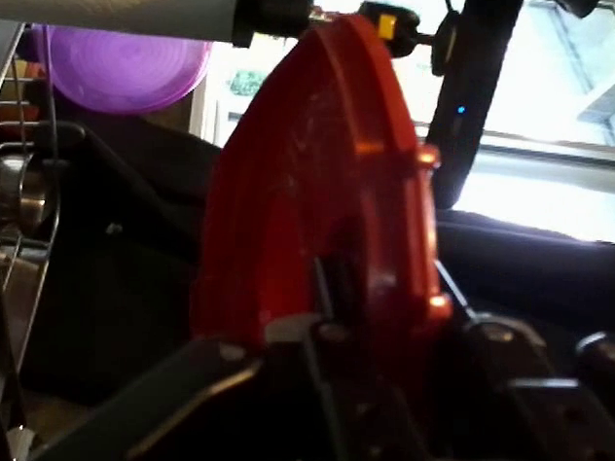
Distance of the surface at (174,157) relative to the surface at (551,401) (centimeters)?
78.3cm
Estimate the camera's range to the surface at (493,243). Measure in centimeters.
96.9cm
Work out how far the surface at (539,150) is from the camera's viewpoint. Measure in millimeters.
1299mm
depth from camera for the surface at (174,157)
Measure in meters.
0.853m
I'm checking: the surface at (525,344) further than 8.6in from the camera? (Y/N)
N
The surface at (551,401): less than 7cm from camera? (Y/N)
N
